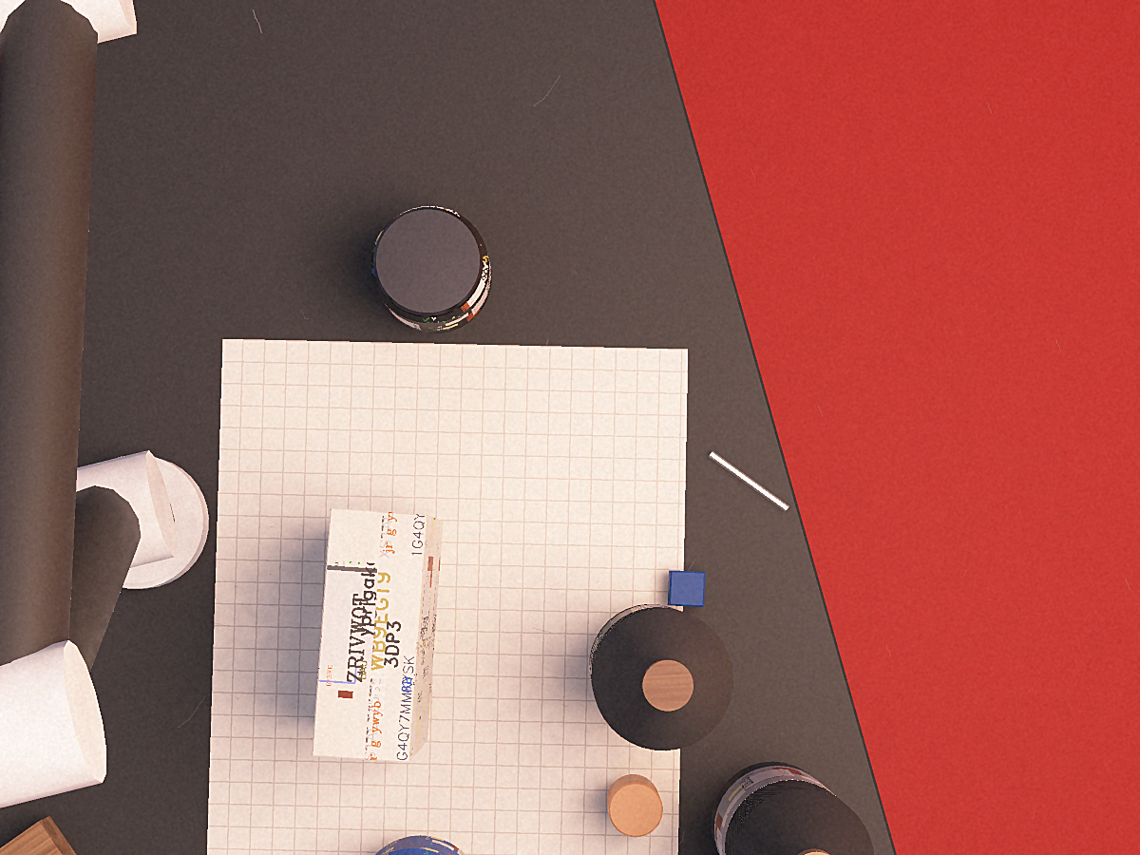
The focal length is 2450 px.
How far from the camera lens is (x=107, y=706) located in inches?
69.15

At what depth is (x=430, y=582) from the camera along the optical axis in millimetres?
1659

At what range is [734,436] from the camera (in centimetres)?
176.8

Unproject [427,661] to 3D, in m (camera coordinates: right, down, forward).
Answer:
(-0.098, 0.161, 1.691)

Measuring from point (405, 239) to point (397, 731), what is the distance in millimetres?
344

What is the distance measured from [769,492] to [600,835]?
27.3 cm

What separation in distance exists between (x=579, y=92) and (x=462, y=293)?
203 mm

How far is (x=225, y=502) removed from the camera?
1.76 metres

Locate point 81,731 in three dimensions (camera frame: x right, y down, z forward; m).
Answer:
(-0.238, 0.148, 1.194)

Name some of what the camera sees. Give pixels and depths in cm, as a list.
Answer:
- cylinder (634,806): 168.3 cm

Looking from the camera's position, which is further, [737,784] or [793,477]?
[793,477]

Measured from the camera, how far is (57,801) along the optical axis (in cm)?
175.3

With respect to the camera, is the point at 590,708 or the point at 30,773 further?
the point at 590,708

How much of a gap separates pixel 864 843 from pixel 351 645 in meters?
0.34

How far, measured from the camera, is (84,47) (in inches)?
53.32

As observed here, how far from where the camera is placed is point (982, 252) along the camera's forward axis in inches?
107.38

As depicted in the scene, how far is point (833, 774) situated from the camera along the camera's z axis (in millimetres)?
1754

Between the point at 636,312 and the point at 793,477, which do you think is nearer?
the point at 636,312
